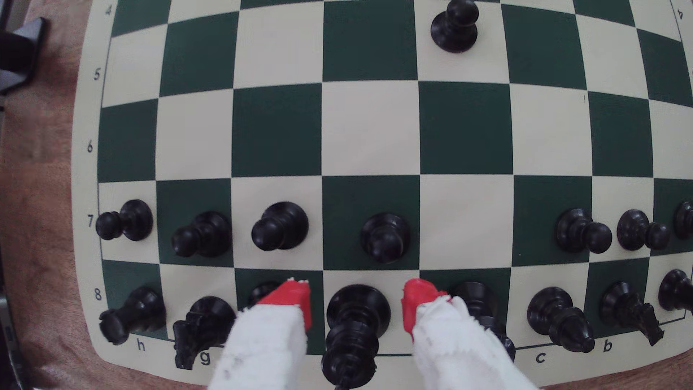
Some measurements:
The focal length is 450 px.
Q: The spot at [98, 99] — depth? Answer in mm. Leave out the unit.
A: 167
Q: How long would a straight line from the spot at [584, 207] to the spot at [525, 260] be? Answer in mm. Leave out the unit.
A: 34
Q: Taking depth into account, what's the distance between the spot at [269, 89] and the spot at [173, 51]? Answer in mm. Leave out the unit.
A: 50
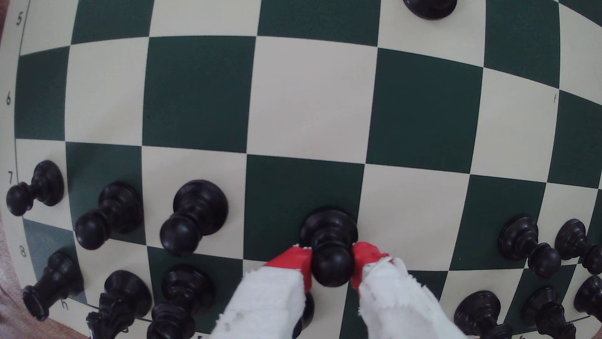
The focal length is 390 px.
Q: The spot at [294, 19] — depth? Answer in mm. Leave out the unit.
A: 107
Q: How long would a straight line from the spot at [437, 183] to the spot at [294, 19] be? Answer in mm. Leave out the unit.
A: 69
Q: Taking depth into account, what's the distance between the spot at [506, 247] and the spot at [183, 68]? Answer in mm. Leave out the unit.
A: 126
